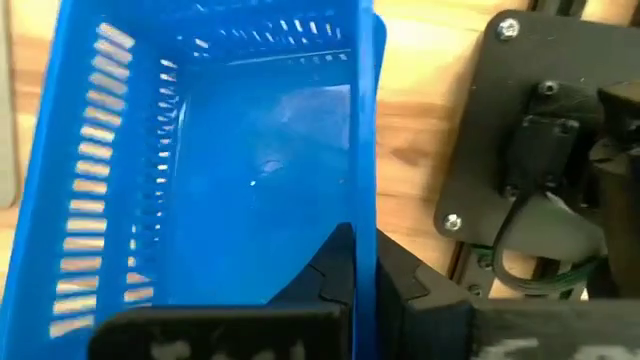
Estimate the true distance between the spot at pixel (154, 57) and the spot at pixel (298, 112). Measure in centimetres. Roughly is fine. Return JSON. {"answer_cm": 9}
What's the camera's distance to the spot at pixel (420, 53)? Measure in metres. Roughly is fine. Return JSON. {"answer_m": 0.20}
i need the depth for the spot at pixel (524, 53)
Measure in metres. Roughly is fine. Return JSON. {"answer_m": 0.17}
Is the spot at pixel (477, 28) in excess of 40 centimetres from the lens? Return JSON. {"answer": false}
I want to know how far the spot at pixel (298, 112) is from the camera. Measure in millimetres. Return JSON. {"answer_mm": 179}
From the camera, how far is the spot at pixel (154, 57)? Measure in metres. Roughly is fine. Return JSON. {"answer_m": 0.18}
